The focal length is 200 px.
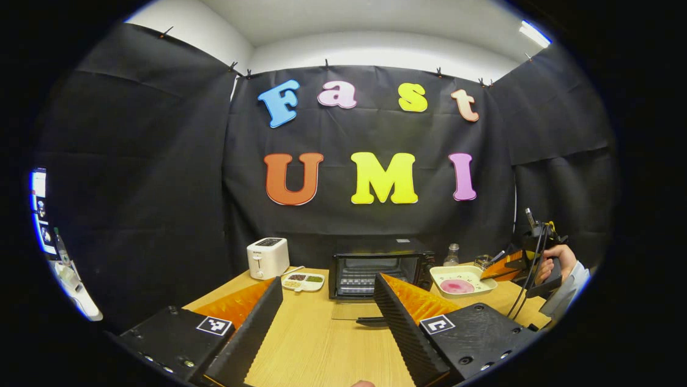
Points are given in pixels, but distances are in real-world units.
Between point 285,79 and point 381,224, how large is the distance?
43.72 inches

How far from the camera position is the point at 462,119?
958mm

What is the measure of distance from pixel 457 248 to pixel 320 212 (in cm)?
62.4

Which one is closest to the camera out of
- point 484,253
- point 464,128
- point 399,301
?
point 399,301

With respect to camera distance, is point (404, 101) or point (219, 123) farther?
point (404, 101)

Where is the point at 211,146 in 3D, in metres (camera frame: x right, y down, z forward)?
(-0.661, -0.274, 0.799)

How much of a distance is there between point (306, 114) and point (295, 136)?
157 mm

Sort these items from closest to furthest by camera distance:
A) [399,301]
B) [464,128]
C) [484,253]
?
1. [399,301]
2. [484,253]
3. [464,128]

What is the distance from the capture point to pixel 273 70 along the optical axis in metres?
1.06

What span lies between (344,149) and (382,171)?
22.6 centimetres

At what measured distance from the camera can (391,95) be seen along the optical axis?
38.73 inches

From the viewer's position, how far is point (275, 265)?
25.43 inches

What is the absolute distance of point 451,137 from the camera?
0.95m

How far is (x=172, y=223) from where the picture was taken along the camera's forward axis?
594 millimetres

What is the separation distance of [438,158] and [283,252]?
92.3 cm

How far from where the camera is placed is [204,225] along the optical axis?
75.7 centimetres

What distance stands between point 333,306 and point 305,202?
0.56 metres

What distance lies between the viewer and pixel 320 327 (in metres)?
0.39

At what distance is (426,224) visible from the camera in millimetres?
902

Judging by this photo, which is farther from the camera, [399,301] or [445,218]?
[445,218]

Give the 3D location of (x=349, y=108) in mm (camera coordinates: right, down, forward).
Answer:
(40, -522, 974)

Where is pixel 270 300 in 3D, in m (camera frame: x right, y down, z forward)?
(-0.048, 0.083, 0.107)

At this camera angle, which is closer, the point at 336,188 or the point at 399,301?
the point at 399,301
